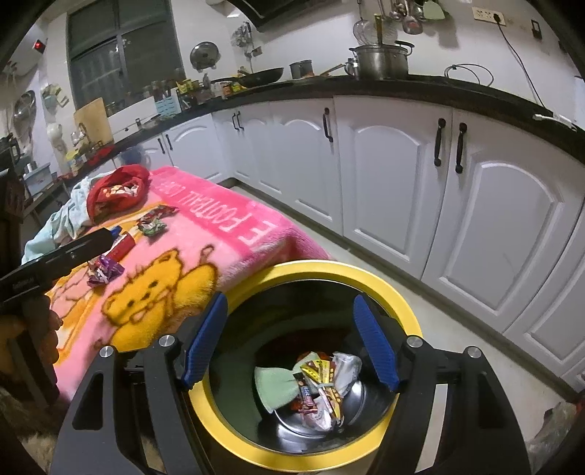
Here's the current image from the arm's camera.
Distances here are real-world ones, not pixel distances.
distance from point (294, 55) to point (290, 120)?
86.7 centimetres
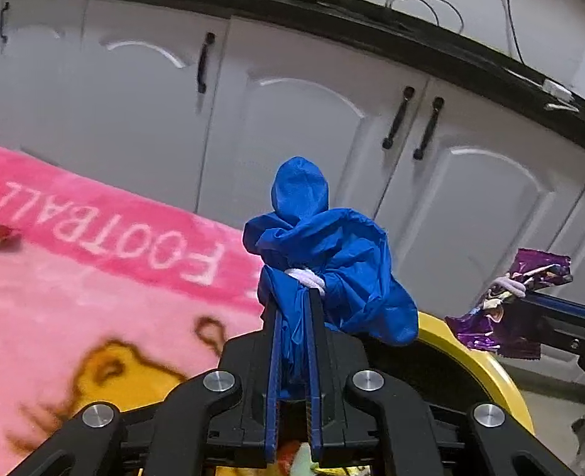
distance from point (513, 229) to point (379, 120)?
36.0 centimetres
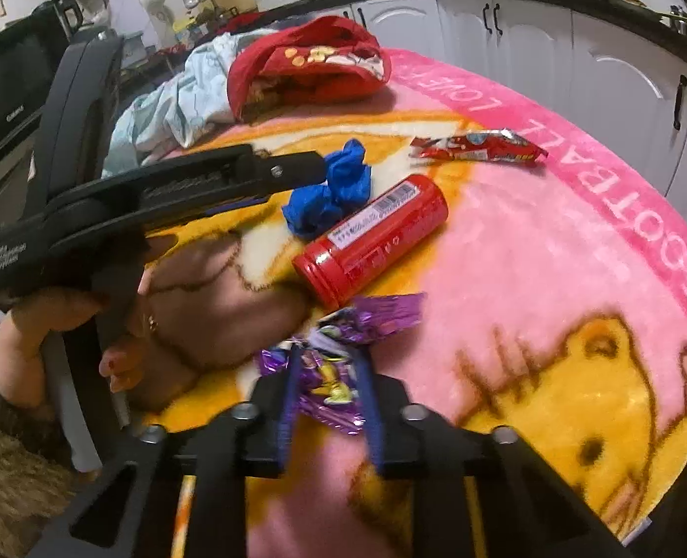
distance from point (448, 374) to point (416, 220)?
8.0 centimetres
